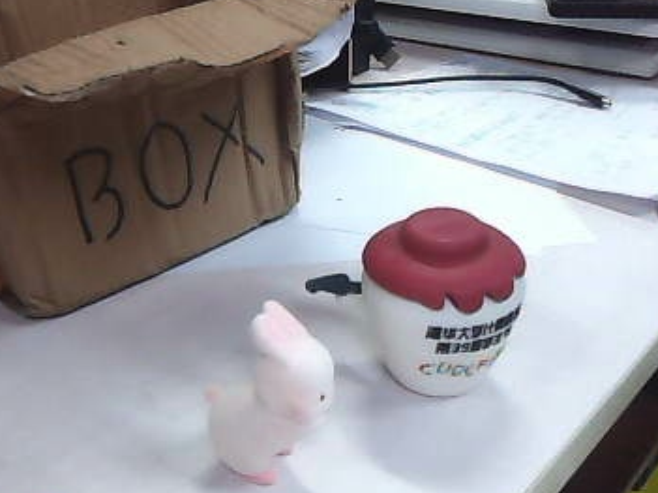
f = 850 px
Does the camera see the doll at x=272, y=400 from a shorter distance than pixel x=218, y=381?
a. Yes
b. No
a.
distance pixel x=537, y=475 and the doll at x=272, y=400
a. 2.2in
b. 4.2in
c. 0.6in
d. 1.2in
b.
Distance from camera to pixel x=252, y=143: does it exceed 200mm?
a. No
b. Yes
b.
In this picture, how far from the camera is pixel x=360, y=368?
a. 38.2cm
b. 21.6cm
a.
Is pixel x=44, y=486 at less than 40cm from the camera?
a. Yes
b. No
a.
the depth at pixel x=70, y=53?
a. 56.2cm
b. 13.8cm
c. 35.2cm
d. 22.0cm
c.
